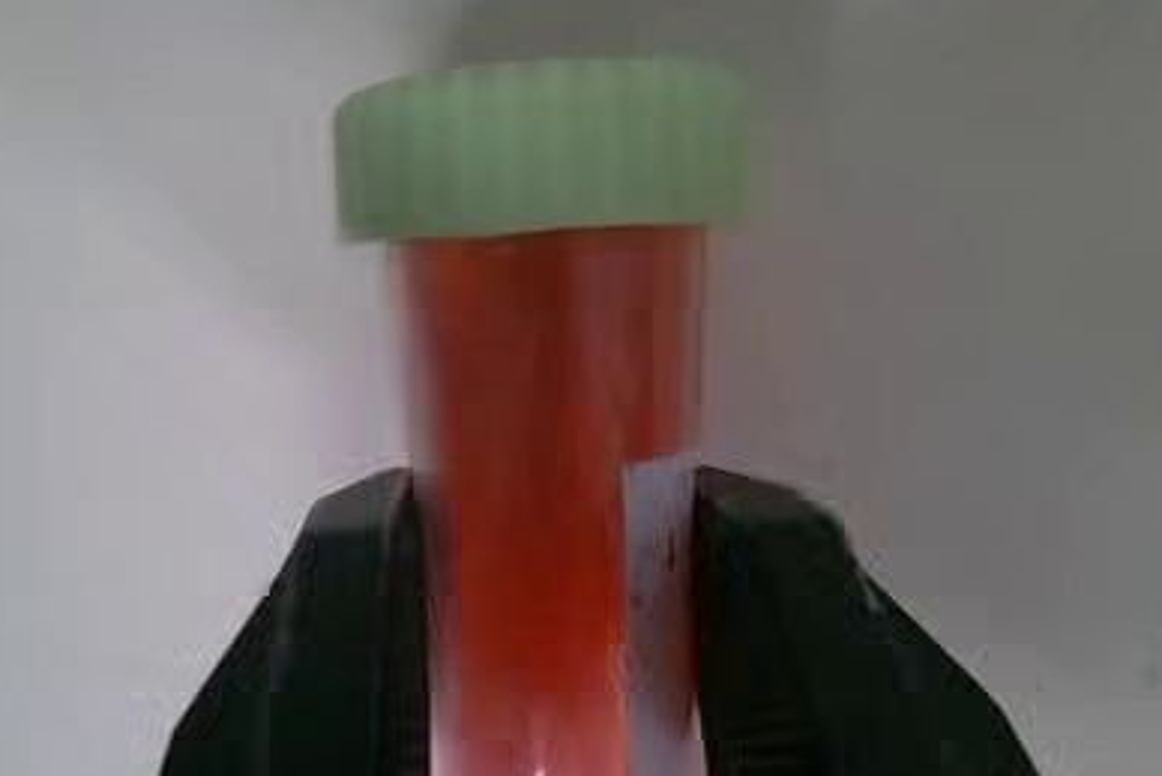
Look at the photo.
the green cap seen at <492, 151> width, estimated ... 11 millimeters.
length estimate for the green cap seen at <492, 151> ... 30 millimeters.
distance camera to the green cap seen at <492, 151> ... 79 millimeters.
